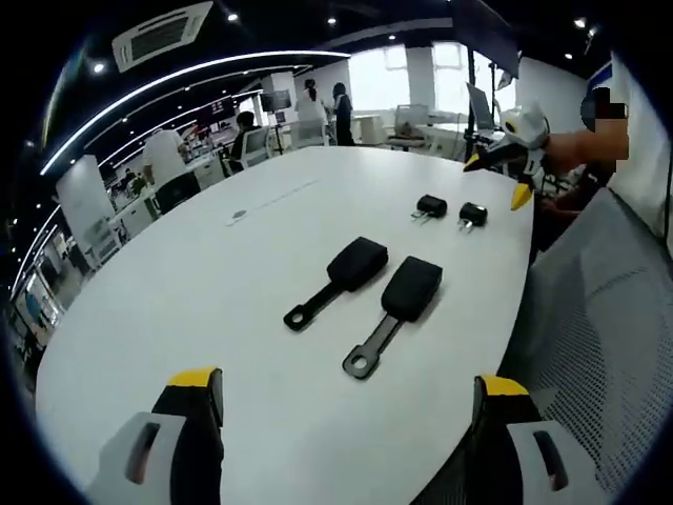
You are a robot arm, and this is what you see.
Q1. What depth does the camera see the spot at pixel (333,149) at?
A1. About 103.8 cm.

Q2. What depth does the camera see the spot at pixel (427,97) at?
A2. About 301.4 cm.

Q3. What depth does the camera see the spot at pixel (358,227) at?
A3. About 40.6 cm.

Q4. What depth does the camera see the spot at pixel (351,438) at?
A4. About 15.3 cm.

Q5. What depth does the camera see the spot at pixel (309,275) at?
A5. About 32.5 cm.

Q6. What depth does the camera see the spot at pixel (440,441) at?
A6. About 13.6 cm.

